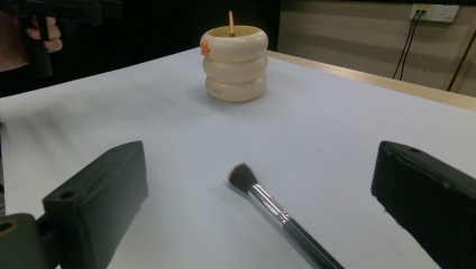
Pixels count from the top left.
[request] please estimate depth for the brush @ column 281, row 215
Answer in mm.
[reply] 196 mm
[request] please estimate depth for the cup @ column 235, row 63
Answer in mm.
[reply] 347 mm
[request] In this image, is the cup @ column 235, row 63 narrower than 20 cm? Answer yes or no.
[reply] Yes
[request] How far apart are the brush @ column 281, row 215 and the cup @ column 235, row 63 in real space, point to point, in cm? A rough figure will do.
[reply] 23 cm
